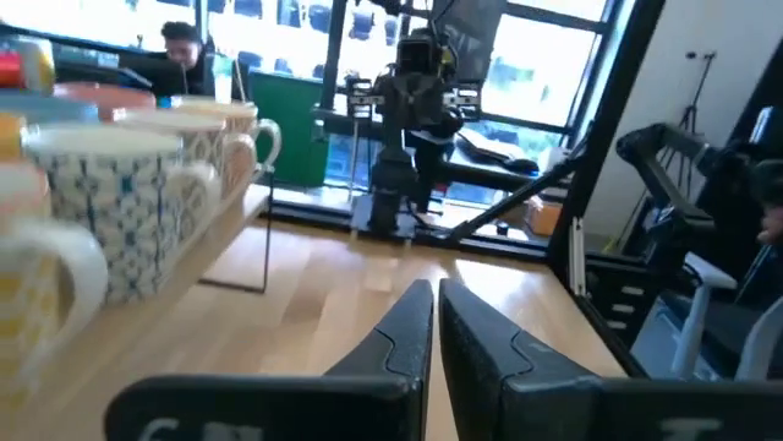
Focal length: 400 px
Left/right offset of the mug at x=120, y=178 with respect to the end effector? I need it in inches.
left: 6.8

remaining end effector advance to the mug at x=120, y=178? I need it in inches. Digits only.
5.1

